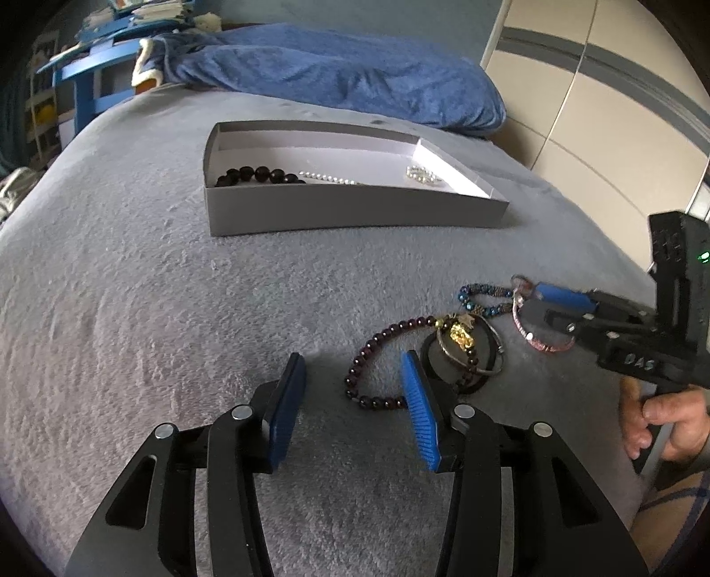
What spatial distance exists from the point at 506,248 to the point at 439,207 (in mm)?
97

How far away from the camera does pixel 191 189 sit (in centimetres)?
19.5

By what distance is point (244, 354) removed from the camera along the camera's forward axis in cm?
11.5

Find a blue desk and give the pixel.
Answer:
(89,58)

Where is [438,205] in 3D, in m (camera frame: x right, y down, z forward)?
(0.071, -0.074, 0.217)

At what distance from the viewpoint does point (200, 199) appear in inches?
7.40

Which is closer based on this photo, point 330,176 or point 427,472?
point 427,472

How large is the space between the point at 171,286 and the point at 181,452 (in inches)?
3.88

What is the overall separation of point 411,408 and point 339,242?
122mm

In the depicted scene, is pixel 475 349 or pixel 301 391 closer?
pixel 301 391

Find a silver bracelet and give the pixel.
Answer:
(422,174)

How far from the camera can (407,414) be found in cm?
11.2

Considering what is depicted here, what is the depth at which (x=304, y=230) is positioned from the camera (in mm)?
188

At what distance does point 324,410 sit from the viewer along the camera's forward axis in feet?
0.348

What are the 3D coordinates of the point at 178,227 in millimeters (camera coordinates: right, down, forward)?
(-123, -46, 159)

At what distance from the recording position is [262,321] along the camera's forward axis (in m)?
0.129

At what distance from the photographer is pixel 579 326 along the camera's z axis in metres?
0.126

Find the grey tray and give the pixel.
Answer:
(355, 213)

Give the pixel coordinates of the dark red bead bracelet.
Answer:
(377, 337)

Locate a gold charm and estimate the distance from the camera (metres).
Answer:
[462, 335], 0.150 metres

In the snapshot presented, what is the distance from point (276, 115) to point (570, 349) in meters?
0.566

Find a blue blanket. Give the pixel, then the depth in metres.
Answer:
(355, 76), 0.706 metres

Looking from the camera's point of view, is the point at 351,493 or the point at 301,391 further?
the point at 301,391
